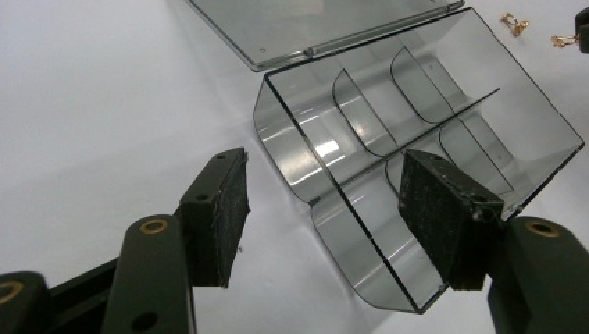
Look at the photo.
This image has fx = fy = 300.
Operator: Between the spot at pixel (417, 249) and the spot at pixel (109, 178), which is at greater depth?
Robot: The spot at pixel (417, 249)
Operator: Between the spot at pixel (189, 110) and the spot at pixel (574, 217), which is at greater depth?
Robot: The spot at pixel (574, 217)
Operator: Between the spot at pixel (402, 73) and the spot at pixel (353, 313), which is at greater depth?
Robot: The spot at pixel (402, 73)
